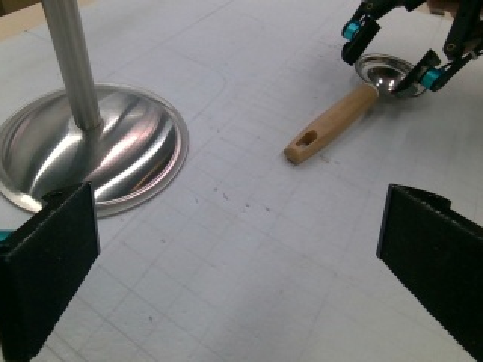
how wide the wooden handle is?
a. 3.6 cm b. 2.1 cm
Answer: b
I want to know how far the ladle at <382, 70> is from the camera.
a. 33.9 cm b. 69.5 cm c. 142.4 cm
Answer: a
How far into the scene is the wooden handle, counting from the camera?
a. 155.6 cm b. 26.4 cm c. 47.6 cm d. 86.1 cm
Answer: b
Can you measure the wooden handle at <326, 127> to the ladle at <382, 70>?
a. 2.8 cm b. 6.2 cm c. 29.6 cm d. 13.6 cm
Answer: d
